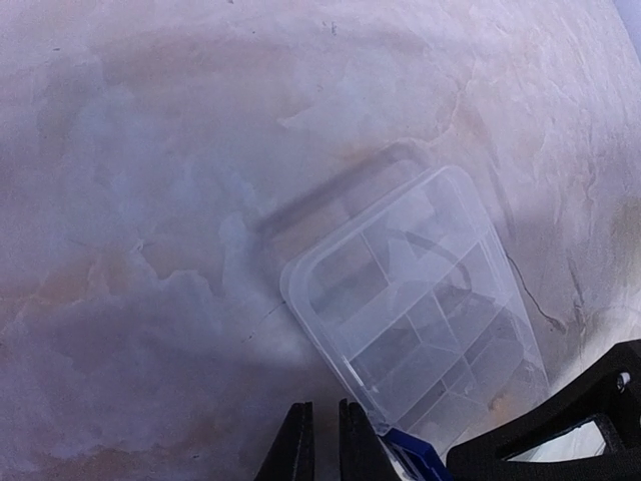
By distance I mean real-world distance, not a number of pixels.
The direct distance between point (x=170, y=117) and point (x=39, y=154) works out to 3.9 cm.
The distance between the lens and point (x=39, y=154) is 7.2 cm.
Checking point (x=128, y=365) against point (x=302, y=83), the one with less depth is point (x=128, y=365).
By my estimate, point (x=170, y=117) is 8.8 cm from the camera.
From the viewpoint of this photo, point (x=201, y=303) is 8.9 cm away.
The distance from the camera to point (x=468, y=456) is 8.6 cm.
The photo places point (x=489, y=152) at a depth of 13.7 cm.
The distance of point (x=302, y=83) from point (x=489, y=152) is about 8.5 cm.
